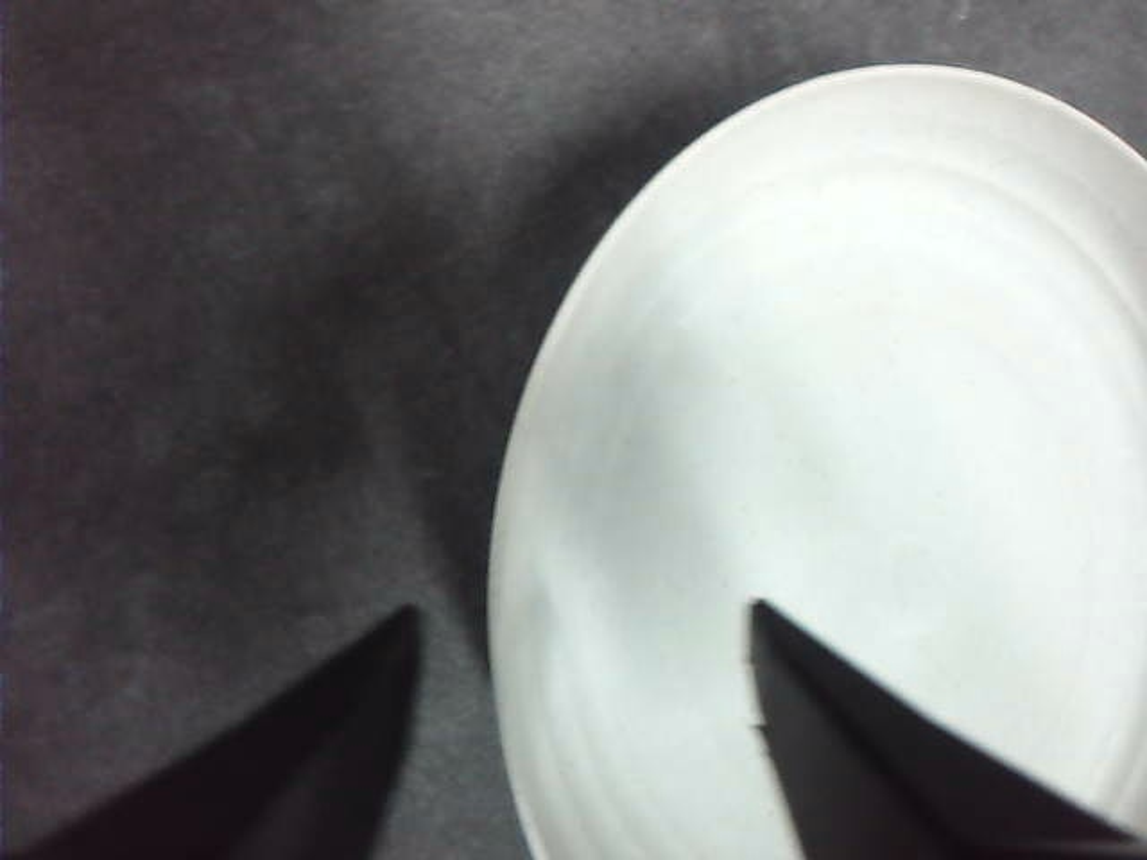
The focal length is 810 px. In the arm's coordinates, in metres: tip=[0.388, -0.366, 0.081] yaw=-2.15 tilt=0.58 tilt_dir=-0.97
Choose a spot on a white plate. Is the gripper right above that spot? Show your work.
White plate: at (843, 450)
Spot straight below the gripper: (551, 615)
Error right in the picture ≈ 0.071 m
Error up in the picture ≈ 0.036 m
Picture right, in the arm's axes = (cos(yaw), sin(yaw)) = (cos(-2.15), sin(-2.15)) = (-0.547, -0.837)
Picture up, in the arm's axes = (-sin(yaw), cos(yaw)) = (0.837, -0.547)
Move = error right * picture right + error up * picture up = 0.071 * (-0.547, -0.837) + 0.036 * (0.837, -0.547) = (-0.009, -0.079) m
Target = tip + move = (0.388, -0.366) + (-0.009, -0.079) = (0.379, -0.445) m
Length of the move = sqrt((-0.009)^2 + (-0.079)^2) = 0.080 m
Lined up (within 0.02 m)? 0.080 >= 0.02, so no
